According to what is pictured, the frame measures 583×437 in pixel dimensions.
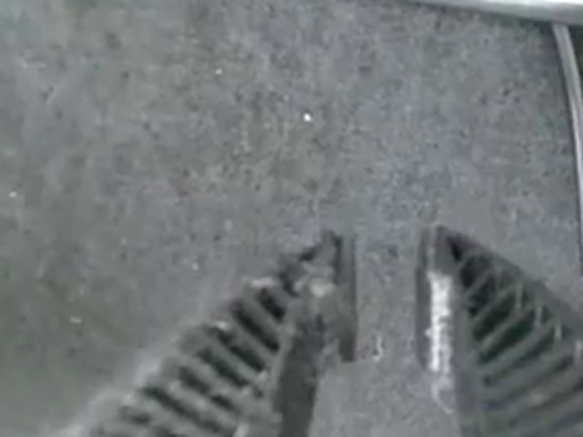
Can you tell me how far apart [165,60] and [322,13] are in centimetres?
2.9

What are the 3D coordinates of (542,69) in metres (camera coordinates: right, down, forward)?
(0.043, -0.026, 0.157)

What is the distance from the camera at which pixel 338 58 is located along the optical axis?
161 mm

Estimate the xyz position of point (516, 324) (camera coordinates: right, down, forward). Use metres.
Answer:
(0.026, 0.013, 0.109)

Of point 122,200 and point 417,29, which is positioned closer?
point 417,29

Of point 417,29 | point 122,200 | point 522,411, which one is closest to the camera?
point 522,411

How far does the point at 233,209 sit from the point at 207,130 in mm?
16

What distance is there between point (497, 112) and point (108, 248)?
0.254ft

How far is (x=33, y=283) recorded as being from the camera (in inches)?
7.44

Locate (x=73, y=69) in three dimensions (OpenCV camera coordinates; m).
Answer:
(-0.038, -0.026, 0.169)

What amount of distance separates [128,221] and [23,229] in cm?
2.0

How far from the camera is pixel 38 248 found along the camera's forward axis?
0.19 metres

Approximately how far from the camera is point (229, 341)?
0.11 metres

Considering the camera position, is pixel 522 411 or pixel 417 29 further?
pixel 417 29

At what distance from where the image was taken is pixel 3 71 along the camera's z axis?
6.72 inches

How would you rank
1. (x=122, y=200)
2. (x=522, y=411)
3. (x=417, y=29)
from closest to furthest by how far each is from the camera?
(x=522, y=411) → (x=417, y=29) → (x=122, y=200)

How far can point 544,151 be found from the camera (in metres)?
0.16

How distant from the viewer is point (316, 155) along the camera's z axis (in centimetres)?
17.0

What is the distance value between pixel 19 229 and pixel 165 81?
0.137 feet

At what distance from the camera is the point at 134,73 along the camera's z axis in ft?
0.55

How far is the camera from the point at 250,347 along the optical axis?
0.355 feet

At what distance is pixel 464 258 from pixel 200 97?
2.57 inches
